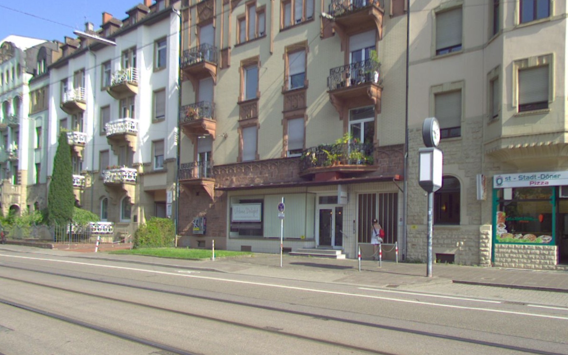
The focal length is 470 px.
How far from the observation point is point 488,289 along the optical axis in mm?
13232

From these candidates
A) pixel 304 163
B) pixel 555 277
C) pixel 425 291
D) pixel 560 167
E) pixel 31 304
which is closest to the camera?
pixel 31 304

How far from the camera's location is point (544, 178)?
16820mm

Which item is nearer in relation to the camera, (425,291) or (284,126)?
(425,291)

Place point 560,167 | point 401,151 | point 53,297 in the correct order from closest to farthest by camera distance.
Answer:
point 53,297, point 560,167, point 401,151

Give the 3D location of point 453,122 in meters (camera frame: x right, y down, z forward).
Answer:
(7.04, -2.19, 19.69)

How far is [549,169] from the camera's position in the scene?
1688 cm

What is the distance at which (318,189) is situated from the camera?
931 inches

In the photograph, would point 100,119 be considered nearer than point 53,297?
No

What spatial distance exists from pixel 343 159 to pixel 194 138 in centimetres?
1172

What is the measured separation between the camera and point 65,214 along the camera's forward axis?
30.8 metres

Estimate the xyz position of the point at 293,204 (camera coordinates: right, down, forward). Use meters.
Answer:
(0.49, 1.39, 24.75)

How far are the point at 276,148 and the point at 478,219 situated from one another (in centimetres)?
1146

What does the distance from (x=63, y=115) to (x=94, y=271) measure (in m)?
31.2

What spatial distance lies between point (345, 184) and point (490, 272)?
7.93m

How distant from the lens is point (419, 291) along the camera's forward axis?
1313 cm

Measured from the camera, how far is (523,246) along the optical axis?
17.1m

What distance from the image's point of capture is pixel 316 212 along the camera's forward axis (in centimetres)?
2440

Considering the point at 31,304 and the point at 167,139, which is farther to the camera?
the point at 167,139

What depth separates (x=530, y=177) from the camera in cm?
1712

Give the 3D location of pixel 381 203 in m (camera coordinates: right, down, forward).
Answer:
(4.45, 1.15, 21.51)

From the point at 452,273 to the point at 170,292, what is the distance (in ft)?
33.2

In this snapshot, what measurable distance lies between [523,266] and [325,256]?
8.44 meters
